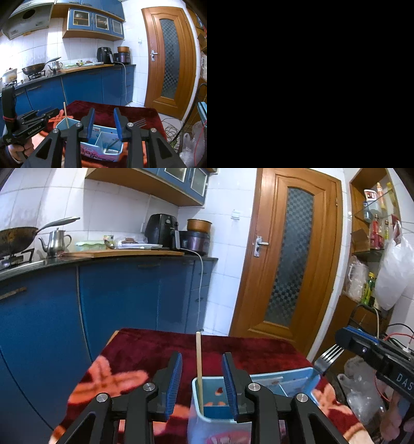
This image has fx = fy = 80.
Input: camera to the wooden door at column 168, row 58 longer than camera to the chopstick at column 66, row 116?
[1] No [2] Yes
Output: 2
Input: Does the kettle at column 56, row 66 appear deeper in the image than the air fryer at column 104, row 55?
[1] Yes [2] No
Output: 2
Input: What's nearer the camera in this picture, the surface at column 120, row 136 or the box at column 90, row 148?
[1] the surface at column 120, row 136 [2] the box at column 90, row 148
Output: 1
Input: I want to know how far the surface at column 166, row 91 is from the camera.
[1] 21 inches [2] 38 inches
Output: 2
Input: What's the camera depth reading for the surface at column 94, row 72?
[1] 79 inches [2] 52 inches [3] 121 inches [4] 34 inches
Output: 4
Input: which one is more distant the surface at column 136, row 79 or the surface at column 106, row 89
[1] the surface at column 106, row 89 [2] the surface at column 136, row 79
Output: 2
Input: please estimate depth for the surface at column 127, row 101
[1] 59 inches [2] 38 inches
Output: 1
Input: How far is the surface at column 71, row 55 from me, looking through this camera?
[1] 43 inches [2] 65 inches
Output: 1
